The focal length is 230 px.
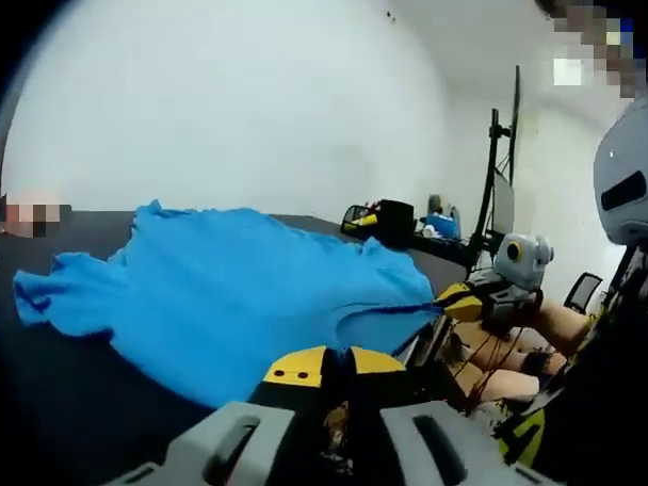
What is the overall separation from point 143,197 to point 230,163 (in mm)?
319

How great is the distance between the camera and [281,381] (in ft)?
0.248

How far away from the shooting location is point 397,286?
1.061ft

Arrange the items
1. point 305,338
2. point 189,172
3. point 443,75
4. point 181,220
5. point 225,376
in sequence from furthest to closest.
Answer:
point 443,75
point 189,172
point 181,220
point 305,338
point 225,376

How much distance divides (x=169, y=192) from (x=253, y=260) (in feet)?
1.612

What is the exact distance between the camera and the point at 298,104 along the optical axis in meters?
0.790

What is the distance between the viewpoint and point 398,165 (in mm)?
1469

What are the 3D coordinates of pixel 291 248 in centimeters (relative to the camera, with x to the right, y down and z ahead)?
(-6.0, 1.1, 41.2)

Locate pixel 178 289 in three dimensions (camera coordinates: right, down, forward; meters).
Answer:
(-0.143, 0.044, 0.184)

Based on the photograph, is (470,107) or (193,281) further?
(470,107)

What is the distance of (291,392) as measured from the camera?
0.069 meters

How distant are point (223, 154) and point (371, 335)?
71.2 centimetres

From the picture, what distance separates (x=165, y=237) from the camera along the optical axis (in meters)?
0.317

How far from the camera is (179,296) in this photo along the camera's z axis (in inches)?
6.85

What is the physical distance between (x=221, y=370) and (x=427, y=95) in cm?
223.3

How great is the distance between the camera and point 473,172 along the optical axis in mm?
1927

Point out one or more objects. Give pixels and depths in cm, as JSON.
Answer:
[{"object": "rumpled bright blue fabric cloth", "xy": [222, 295], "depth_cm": 19.9}]

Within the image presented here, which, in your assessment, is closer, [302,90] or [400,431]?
[400,431]
